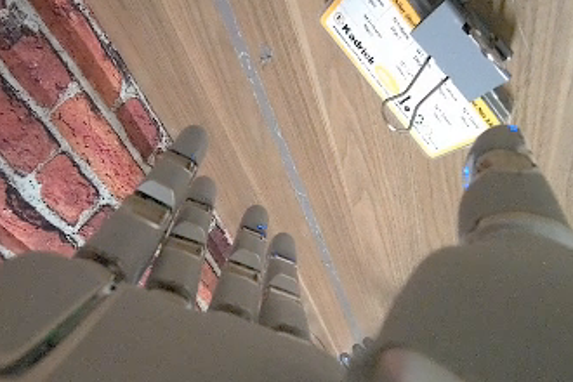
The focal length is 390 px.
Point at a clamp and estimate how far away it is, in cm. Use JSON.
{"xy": [461, 42], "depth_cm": 20.4}
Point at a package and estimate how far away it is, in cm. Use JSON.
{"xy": [395, 47], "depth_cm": 24.5}
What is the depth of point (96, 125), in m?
0.531
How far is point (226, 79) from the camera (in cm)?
41.3
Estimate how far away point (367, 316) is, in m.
0.635
